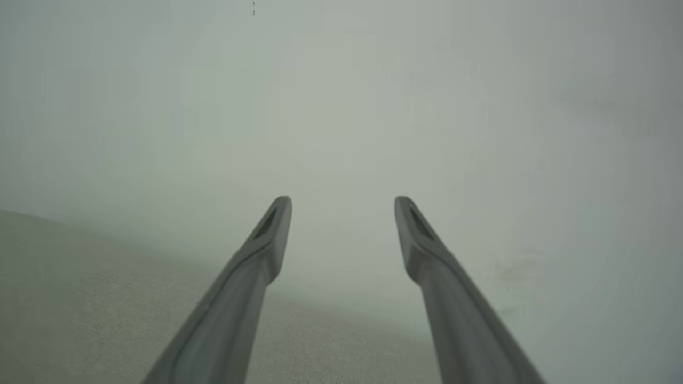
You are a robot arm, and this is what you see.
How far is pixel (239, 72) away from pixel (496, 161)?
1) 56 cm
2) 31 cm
1
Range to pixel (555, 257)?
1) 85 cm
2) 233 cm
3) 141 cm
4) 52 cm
4
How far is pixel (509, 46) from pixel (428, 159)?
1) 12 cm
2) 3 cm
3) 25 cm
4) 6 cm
3
